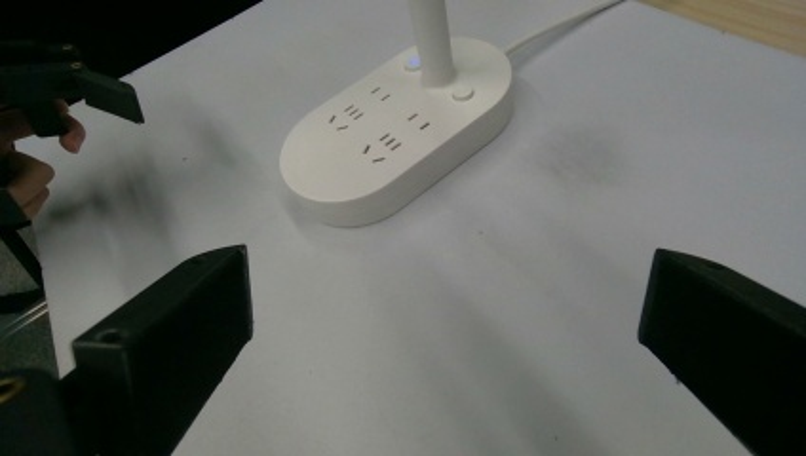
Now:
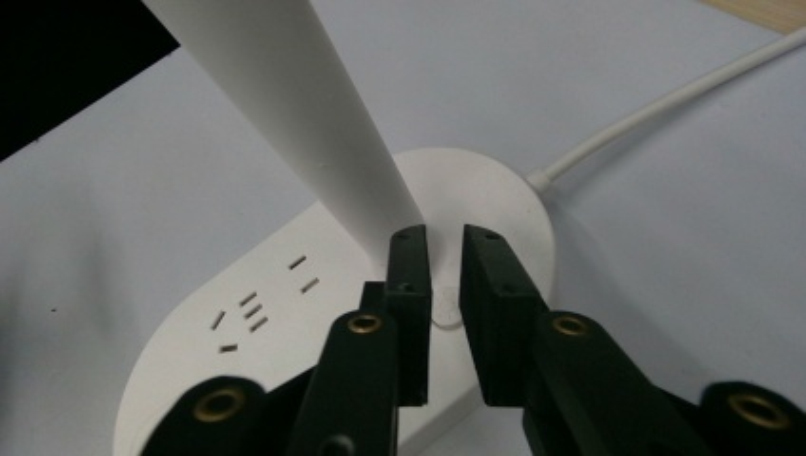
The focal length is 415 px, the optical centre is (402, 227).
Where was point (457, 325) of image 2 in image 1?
[469, 96]
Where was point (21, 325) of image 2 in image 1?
[160, 171]
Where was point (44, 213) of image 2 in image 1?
[153, 114]
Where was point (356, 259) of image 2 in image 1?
[411, 83]
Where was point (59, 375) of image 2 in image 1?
[202, 187]
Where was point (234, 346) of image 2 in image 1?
[346, 126]
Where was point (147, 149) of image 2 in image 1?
[230, 71]
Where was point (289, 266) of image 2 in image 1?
[371, 92]
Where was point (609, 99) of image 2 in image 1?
[536, 24]
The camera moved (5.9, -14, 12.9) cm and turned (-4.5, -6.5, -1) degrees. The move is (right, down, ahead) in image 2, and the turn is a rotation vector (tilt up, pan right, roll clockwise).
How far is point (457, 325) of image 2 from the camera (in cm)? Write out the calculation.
Match in image 1: (469, 96)
Lens distortion: small
Without the rotation = (469, 96) rotated by (4.5, 6.5, 1) degrees = (524, 57)
Shift in y = 57 - 325 = -268 px
Pixels from centre = 57 - 227 = -170 px
Depth = (focal length * move down - pixels from centre * move ahead) / shift = (415 * (-14) - (-170) * 12.9) / (-268) = (-5810 - (-2193)) / (-268) = -3617 / (-268) = 13.5 cm
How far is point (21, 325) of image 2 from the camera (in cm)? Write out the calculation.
Match in image 1: (160, 171)
Lens distortion: small
Without the rotation = (160, 171) rotated by (4.5, 6.5, 1) degrees = (218, 138)
Shift in x = 218 - 21 = 197 px
Pixels from centre = 218 - 402 = -184 px
Depth = (focal length * move right - pixels from centre * move ahead) / shift = (415 * 5.9 - (-184) * 12.9) / 197 = (2448.5 - (-2373.6)) / 197 = 4822.1 / 197 = 24.5 cm
